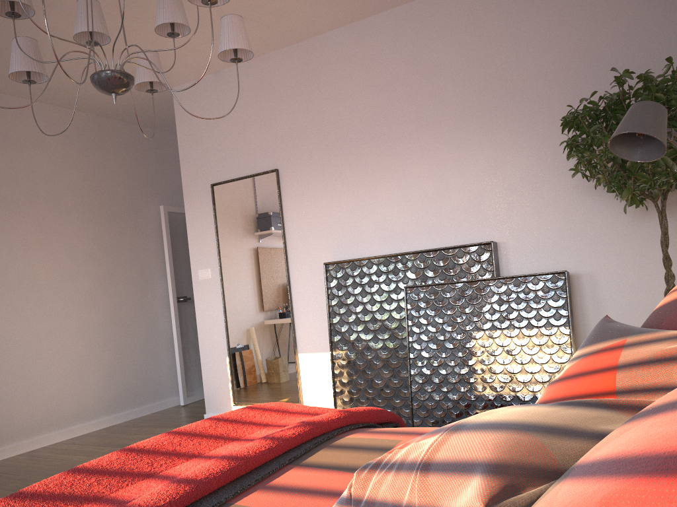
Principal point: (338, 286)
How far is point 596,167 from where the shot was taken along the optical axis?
2.93m

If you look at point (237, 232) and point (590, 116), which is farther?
point (237, 232)

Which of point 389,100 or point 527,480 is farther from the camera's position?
point 389,100

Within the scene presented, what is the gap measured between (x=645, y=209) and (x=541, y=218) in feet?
1.85

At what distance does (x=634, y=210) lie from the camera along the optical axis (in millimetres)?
3330

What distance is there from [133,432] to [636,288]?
13.2 feet

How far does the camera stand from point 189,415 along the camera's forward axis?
547 cm

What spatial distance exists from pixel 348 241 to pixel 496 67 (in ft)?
4.99

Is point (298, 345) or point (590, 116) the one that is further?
point (298, 345)

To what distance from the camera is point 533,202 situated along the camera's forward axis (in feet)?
11.8

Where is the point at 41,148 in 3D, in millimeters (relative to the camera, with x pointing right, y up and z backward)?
(-2557, 1179, -5037)

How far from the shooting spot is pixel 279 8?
3.84 metres

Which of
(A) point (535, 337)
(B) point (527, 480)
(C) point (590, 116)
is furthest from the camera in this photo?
(A) point (535, 337)

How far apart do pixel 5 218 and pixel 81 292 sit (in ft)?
2.91

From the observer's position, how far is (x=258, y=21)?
3.98 metres

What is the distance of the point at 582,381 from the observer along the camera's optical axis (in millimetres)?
1412

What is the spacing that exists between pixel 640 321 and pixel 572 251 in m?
0.55

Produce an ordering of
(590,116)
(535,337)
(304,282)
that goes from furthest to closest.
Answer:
1. (304,282)
2. (535,337)
3. (590,116)

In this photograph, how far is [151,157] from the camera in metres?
6.10

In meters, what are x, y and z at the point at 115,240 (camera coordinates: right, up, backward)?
(-2.14, 0.43, -5.62)

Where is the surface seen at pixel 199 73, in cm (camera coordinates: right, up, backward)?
(-114, 174, -479)

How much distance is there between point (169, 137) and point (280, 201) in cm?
248

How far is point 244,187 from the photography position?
4707 millimetres
